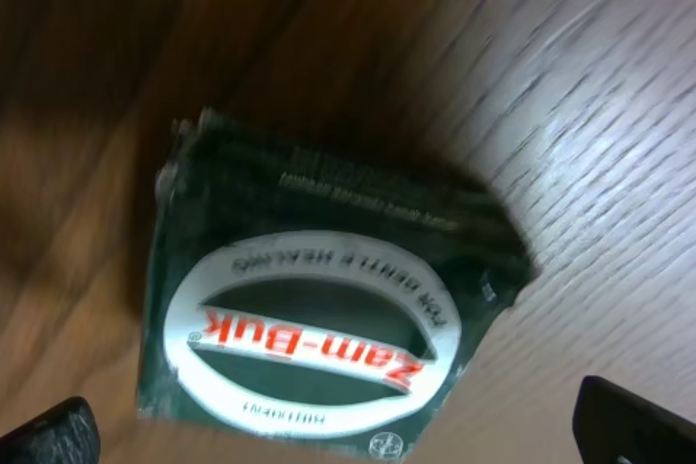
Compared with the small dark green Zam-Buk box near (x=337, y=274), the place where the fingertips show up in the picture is lower.
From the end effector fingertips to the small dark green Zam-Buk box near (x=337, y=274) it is 0.036 m.
